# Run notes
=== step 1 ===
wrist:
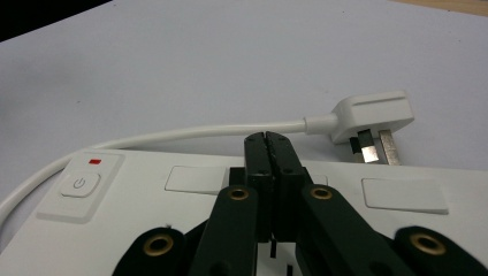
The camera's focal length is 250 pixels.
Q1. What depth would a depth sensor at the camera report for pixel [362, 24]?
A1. 9.8 inches

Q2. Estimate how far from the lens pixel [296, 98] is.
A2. 7.3 inches

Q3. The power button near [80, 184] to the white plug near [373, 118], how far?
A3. 5.7 inches

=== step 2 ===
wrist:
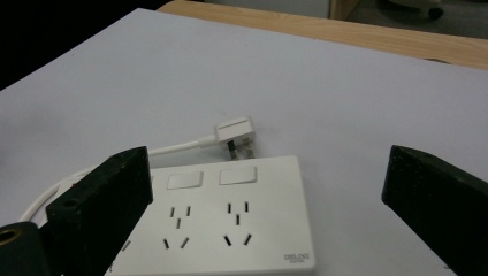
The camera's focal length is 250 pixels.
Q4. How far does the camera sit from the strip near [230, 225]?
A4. 6.8 inches

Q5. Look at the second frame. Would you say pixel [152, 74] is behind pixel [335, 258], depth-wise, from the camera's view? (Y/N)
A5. Y

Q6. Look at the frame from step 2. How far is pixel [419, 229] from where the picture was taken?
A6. 3.2 inches

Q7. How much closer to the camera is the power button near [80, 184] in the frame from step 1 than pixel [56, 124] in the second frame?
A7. 7.9 inches

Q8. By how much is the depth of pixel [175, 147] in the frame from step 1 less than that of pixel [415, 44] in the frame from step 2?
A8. 6.6 inches

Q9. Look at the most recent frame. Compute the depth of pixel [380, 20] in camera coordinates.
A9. 56.2 inches

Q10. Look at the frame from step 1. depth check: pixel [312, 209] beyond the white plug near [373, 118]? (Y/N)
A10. N

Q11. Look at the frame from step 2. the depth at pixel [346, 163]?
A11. 8.5 inches

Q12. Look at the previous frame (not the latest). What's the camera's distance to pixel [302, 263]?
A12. 2.8 inches

